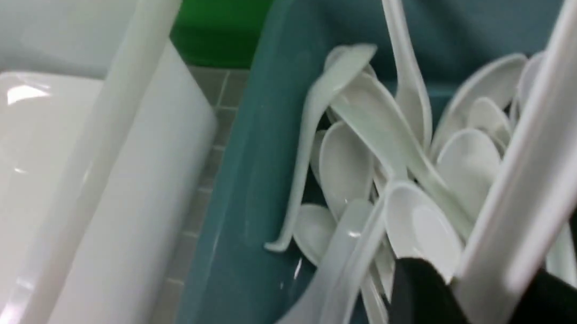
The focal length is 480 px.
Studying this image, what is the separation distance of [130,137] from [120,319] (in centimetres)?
13.4

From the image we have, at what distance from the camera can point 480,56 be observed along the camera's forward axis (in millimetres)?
333

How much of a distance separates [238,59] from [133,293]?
0.209 meters

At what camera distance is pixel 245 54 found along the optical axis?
1.355 ft

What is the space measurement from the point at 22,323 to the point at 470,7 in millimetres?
317

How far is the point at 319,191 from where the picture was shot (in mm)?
331

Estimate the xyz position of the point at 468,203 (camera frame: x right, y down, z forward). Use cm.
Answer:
(9.9, 2.3, 26.9)

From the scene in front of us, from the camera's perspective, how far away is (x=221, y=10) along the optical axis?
383 mm

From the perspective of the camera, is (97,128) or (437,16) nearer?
(97,128)

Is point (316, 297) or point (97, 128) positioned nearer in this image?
point (97, 128)

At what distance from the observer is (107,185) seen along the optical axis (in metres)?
0.308

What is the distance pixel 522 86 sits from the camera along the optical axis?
30.2 centimetres

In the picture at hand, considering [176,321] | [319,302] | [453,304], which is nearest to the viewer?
[453,304]

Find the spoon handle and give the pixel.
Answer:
(529, 182)

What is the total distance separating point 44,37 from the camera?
0.421 m

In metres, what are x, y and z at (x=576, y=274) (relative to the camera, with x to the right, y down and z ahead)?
(0.146, 0.057, 0.249)

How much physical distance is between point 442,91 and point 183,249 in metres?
0.235

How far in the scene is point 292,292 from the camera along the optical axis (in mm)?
333
